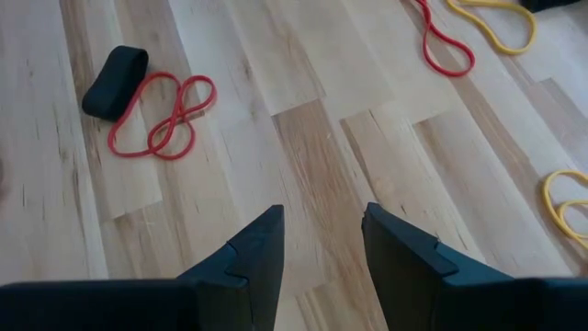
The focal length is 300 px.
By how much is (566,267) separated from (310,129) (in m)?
0.181

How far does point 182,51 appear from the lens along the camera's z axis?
0.768 feet

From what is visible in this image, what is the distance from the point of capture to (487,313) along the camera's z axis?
1.78 inches

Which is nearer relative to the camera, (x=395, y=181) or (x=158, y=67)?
(x=395, y=181)

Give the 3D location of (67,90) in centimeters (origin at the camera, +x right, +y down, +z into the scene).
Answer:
(-17.8, -5.8, 22.6)

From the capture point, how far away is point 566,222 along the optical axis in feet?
0.617

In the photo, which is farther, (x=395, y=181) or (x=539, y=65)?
(x=539, y=65)

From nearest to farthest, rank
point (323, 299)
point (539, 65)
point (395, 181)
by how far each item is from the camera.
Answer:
point (323, 299), point (395, 181), point (539, 65)

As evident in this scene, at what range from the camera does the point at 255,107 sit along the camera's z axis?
0.715 feet

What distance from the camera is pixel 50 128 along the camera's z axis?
217mm

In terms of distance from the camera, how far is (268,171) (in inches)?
8.00

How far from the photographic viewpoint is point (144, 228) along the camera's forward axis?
0.193m

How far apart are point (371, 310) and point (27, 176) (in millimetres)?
248

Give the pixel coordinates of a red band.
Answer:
(156, 116)

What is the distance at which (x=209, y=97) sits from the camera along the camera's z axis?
21.9 centimetres

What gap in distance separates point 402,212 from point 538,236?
0.086 m

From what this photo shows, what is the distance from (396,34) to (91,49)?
0.244 metres

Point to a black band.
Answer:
(115,68)

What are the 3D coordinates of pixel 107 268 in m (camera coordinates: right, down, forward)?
(-0.122, 0.065, 0.187)
